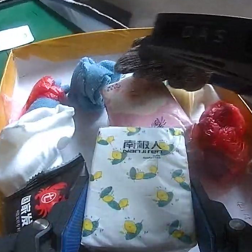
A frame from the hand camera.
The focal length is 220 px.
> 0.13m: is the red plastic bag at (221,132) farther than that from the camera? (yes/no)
yes
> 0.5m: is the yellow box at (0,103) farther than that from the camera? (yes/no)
no
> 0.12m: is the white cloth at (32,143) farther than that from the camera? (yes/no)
yes
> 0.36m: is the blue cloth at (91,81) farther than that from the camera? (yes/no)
no
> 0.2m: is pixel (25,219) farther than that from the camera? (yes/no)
no
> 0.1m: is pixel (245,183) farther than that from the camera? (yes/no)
yes
